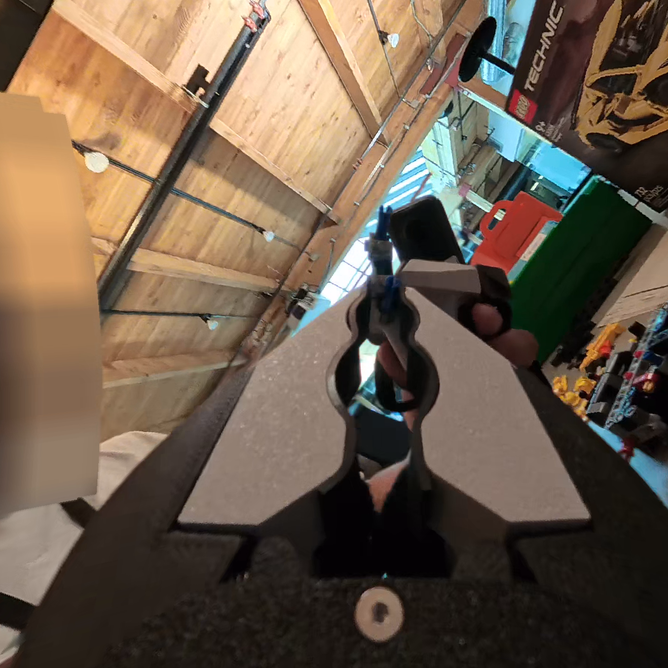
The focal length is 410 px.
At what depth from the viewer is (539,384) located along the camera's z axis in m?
0.09

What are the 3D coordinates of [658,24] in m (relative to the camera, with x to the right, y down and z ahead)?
(0.294, -0.279, 0.330)

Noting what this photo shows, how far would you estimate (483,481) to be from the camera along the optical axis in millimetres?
67

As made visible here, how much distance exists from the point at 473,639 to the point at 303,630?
20 millimetres

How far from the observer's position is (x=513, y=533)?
59 millimetres

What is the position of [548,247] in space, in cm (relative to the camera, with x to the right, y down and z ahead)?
(30.5, -12.2, 53.6)

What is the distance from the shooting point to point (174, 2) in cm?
273.2

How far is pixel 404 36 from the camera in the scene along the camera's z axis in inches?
186.22

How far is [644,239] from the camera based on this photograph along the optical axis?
47.9 centimetres

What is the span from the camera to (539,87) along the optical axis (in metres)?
0.48

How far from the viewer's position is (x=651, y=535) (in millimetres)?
56

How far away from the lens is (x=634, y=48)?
14.15 inches

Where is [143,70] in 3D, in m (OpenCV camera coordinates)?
(-1.085, -1.554, 2.589)

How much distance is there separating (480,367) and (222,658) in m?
0.07
